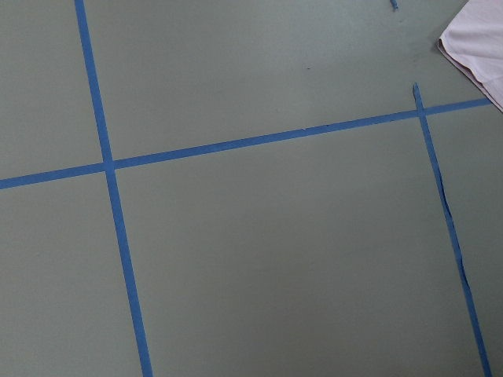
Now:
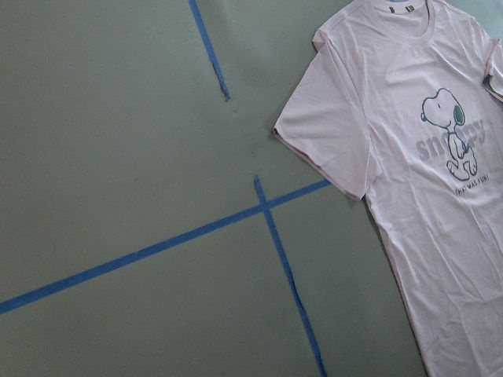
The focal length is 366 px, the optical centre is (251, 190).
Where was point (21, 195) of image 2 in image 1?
[222, 68]
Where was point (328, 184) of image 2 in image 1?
[489, 103]
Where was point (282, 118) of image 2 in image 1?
[448, 32]
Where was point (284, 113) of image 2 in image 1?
[450, 27]
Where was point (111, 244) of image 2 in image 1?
[284, 119]
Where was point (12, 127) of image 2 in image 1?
[220, 14]
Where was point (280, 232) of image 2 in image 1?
[434, 139]
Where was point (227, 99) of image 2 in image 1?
[394, 9]
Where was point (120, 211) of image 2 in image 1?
[294, 94]
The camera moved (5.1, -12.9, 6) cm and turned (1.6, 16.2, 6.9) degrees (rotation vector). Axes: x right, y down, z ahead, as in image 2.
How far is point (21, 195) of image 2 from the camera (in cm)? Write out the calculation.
Match in image 1: (222, 68)
Lens distortion: small
Without the rotation = (222, 68) rotated by (-1.6, -16.2, -6.9) degrees = (98, 82)
Parallax in y = 82 - 195 = -113 px
Pixels from centre = 82 - 190 = -108 px
Depth = (focal length * move down - pixels from centre * move ahead) / parallax = (366 * (-12.9) - (-108) * 6) / (-113) = (-4721.4 - (-648)) / (-113) = -4073.4 / (-113) = 36.0 cm
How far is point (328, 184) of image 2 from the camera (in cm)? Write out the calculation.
Match in image 1: (489, 103)
Lens distortion: small
Without the rotation = (489, 103) rotated by (-1.6, -16.2, -6.9) degrees = (351, 105)
Parallax in y = 105 - 184 = -79 px
Pixels from centre = 105 - 190 = -85 px
Depth = (focal length * move down - pixels from centre * move ahead) / parallax = (366 * (-12.9) - (-85) * 6) / (-79) = (-4721.4 - (-510)) / (-79) = -4211.4 / (-79) = 53.3 cm
